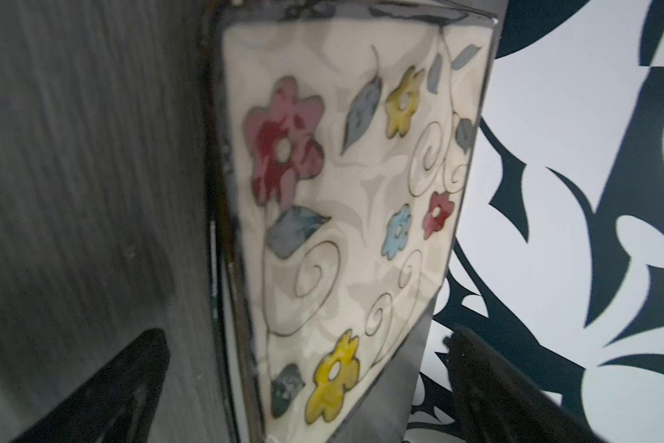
**Determine whether the gripper is lined up with the square floral plate near (350, 200) to a tolerance of 2 inches. (Y/N)**
Y.

**Tell me the along-axis distance from the gripper's tips to the square floral plate near (350, 200). Measure in inches.**
About 2.1 inches.

